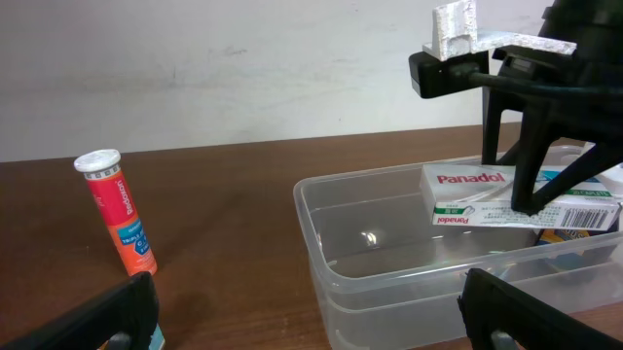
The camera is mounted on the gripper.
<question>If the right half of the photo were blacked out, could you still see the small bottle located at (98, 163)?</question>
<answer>Yes.</answer>
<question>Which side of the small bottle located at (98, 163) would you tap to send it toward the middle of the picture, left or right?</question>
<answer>Left.</answer>
